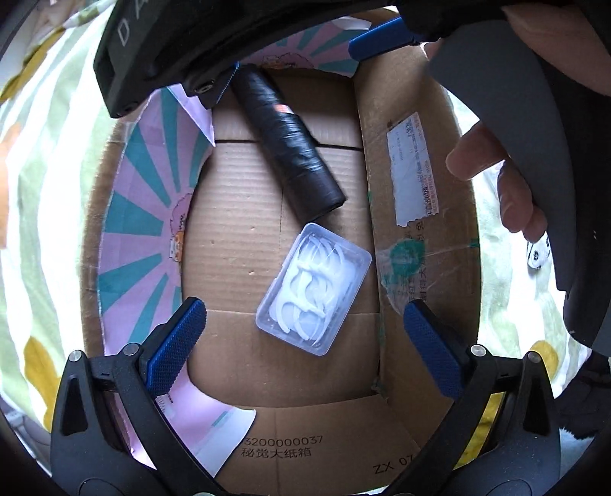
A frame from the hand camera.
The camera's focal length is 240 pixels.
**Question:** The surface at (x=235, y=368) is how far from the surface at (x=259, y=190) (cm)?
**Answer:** 15.7 centimetres.

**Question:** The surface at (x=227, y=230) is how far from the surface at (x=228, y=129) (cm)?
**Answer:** 10.0 centimetres.

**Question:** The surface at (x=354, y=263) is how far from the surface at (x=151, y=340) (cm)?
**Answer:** 15.7 centimetres.

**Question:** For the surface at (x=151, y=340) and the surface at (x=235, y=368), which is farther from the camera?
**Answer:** The surface at (x=235, y=368).

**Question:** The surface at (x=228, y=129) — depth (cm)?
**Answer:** 20.7 centimetres.

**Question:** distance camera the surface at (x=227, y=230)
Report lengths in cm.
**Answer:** 19.7 centimetres.

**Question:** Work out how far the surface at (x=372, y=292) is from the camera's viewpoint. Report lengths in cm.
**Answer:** 20.3 centimetres.

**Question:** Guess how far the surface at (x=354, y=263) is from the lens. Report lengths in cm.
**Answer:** 19.2 centimetres.

